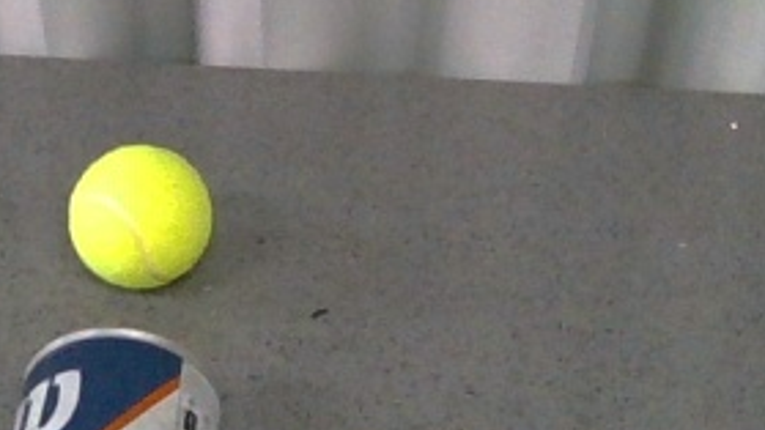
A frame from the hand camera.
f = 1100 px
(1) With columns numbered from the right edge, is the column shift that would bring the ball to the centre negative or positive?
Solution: negative
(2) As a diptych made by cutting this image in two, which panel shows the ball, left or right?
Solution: left
